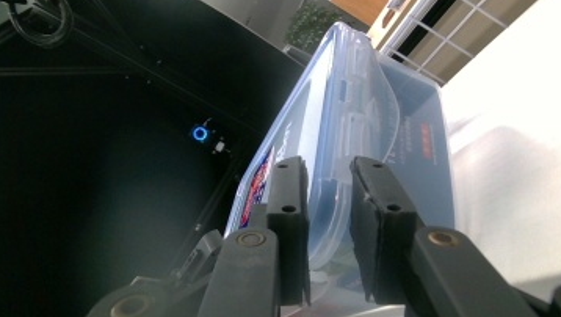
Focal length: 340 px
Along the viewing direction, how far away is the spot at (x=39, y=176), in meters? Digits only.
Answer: 1.23
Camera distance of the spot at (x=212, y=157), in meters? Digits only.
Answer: 1.51
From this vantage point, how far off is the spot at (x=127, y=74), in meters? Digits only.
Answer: 1.50
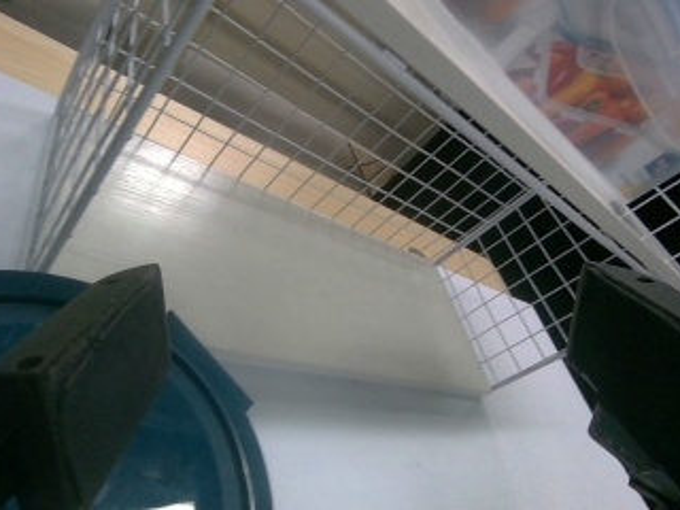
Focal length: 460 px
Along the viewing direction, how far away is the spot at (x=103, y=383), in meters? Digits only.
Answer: 0.07
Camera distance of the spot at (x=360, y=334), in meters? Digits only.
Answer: 0.35
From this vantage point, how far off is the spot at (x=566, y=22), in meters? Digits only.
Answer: 0.18
